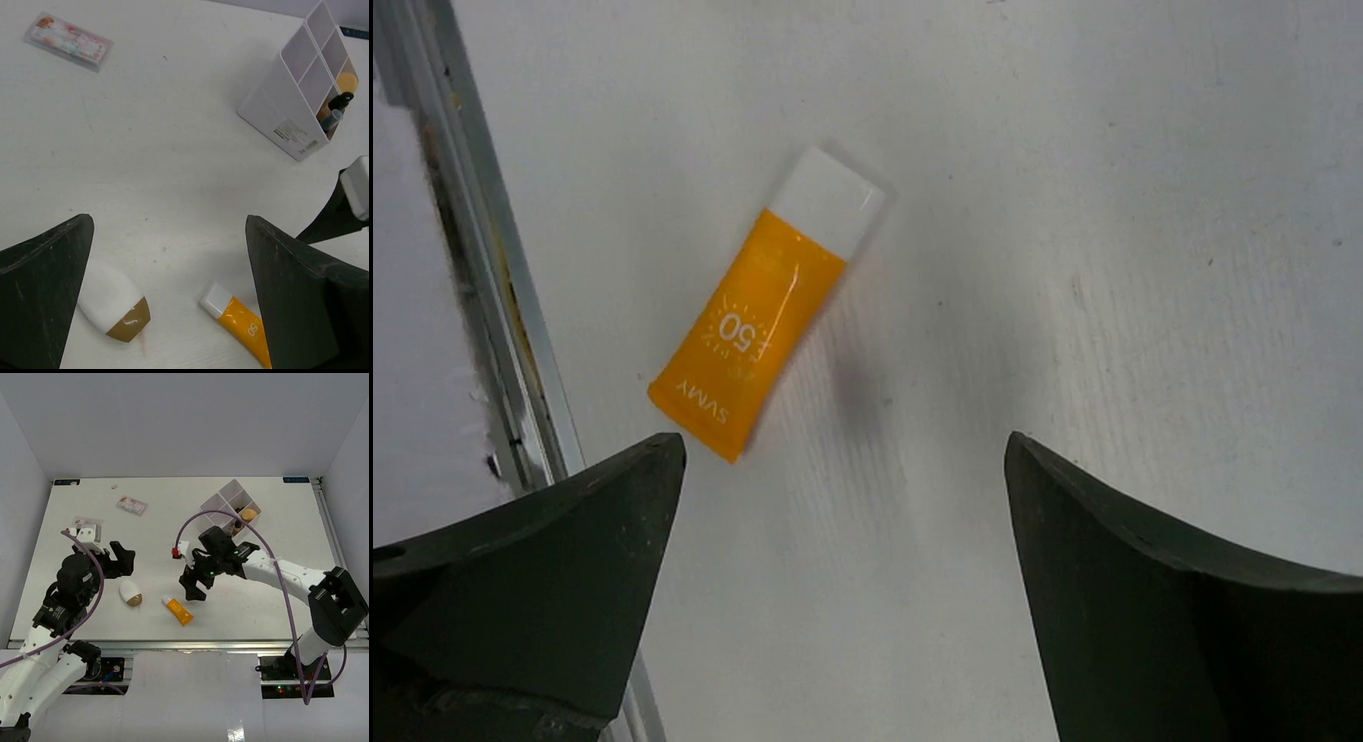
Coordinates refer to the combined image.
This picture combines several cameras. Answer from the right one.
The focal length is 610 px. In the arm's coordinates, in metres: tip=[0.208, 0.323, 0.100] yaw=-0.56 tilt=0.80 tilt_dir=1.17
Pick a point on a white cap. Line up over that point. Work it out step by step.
White cap: at (828, 201)
Spot straight below the gripper: (887, 403)
Gap right in the picture ~ -0.018 m
Gap up in the picture ~ 0.072 m
Picture right, in the arm's axes = (cos(yaw), sin(yaw)) = (cos(-0.56), sin(-0.56)) = (0.847, -0.531)
Picture up, in the arm's axes = (-sin(yaw), cos(yaw)) = (0.531, 0.847)
Move = gap right * picture right + gap up * picture up = -0.018 * (0.847, -0.531) + 0.072 * (0.531, 0.847) = (0.023, 0.071) m
New position = tip + move = (0.208, 0.323) + (0.023, 0.071) = (0.231, 0.394) m
Length of the move = sqrt(0.023**2 + 0.071**2) = 0.075 m
Already lined up (within 0.02 m)? 0.075 >= 0.02, so no
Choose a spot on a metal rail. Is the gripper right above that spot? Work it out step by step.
Metal rail: at (481, 310)
Spot straight below the gripper: (887, 403)
Gap right in the picture ~ -0.178 m
Gap up in the picture ~ 0.035 m
Picture right, in the arm's axes = (cos(yaw), sin(yaw)) = (cos(-0.56), sin(-0.56)) = (0.847, -0.531)
Picture up, in the arm's axes = (-sin(yaw), cos(yaw)) = (0.531, 0.847)
Move = gap right * picture right + gap up * picture up = -0.178 * (0.847, -0.531) + 0.035 * (0.531, 0.847) = (-0.132, 0.124) m
New position = tip + move = (0.208, 0.323) + (-0.132, 0.124) = (0.076, 0.447) m
Length of the move = sqrt((-0.132)**2 + 0.124**2) = 0.181 m
Lined up (within 0.02 m)? 0.181 >= 0.02, so no
